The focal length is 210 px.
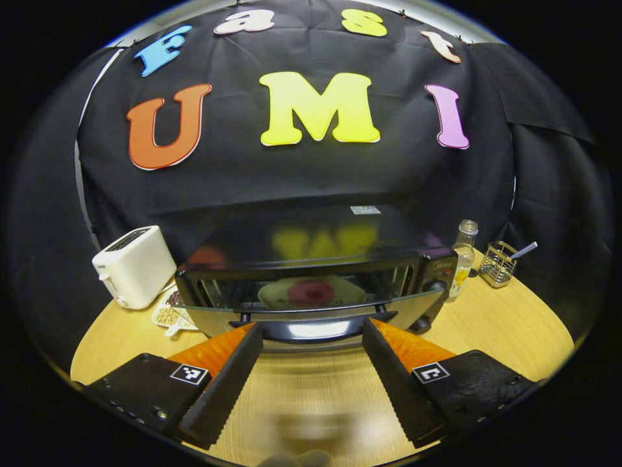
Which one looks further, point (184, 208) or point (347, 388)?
point (184, 208)

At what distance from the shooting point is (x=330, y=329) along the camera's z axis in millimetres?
139

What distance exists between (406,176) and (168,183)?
0.683 metres

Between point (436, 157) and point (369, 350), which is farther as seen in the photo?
point (436, 157)

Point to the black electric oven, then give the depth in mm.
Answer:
(317, 240), 237 mm

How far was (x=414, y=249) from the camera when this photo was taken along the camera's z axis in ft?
0.661

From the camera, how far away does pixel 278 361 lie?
0.833 ft

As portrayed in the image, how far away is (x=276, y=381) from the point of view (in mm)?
218

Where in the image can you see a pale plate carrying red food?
(311, 292)

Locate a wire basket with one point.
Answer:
(499, 262)

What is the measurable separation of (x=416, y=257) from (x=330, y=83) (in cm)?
56.9

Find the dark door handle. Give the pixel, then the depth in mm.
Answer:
[317, 331], 139 mm

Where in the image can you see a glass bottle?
(464, 256)

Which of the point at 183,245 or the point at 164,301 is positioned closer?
the point at 164,301

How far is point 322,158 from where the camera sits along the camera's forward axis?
1.664 ft

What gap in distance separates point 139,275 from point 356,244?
0.451 meters

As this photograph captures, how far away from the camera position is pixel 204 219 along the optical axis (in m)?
0.515

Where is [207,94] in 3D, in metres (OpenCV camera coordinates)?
(-0.296, -0.448, 0.405)

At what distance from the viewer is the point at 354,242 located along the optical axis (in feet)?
0.739

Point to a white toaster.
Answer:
(133,265)

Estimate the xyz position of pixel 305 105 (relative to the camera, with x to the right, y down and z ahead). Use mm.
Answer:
(-16, -389, 457)

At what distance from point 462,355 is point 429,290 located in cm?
15.4

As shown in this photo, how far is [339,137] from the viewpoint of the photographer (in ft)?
1.624
